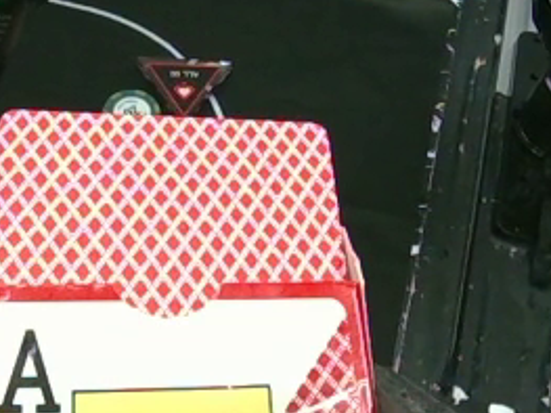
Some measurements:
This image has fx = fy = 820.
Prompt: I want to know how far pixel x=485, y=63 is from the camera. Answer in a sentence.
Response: It's about 68.3 cm away.

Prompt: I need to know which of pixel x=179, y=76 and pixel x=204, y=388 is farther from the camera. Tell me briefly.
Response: Looks like pixel x=179, y=76.

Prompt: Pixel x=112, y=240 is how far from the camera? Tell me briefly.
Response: 14.0 cm from the camera.

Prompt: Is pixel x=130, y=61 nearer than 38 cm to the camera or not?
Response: nope

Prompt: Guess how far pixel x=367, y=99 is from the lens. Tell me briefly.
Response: Maybe 64.3 cm.

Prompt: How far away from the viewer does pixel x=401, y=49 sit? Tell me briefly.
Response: Depth: 67.8 cm.

